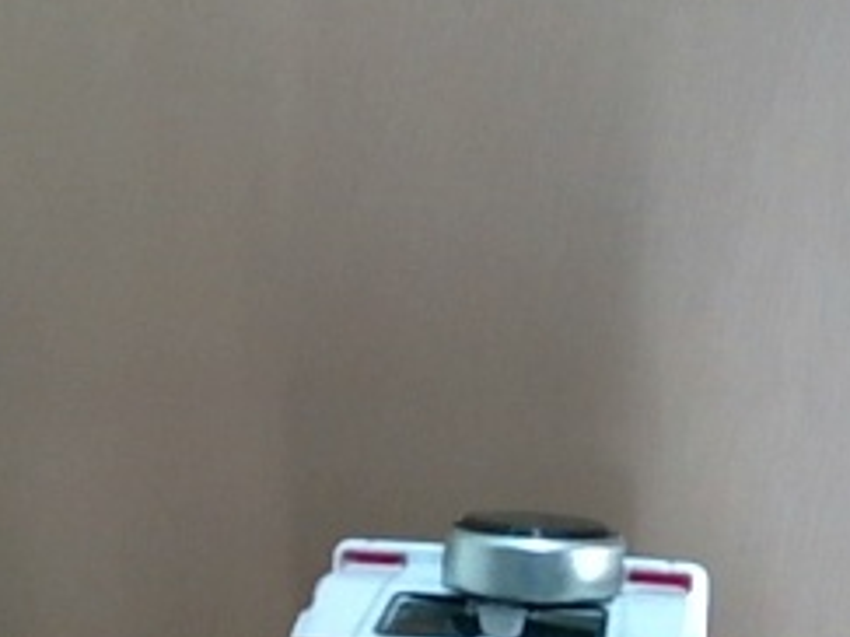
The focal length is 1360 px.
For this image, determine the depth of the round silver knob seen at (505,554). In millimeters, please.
It's roughly 143 mm from the lens.
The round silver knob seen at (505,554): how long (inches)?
Roughly 0.8 in.
